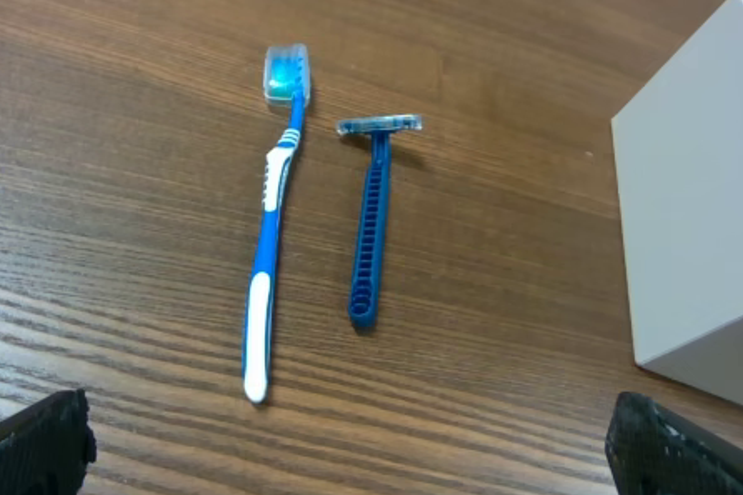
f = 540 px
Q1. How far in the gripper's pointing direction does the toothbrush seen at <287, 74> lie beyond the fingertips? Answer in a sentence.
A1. To be level with the toothbrush seen at <287, 74>, the gripper must still advance 218 mm.

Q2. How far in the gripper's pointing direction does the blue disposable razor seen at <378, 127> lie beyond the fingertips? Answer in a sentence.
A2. To be level with the blue disposable razor seen at <378, 127>, the gripper must still advance 200 mm.

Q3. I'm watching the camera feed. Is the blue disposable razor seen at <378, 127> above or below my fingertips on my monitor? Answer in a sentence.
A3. The blue disposable razor seen at <378, 127> appears above the fingertips in the frame.

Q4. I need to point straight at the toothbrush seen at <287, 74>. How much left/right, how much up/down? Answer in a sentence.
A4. The sideways and vertical offset from the gripper's axis to the toothbrush seen at <287, 74> is 34 mm to the left and 20 mm up.

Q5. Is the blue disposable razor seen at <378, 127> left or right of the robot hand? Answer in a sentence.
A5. Horizontally, the blue disposable razor seen at <378, 127> is offset from the gripper to the right.

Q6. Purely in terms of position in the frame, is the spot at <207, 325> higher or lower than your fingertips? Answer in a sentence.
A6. In the frame, the spot at <207, 325> appears higher than the fingertips.

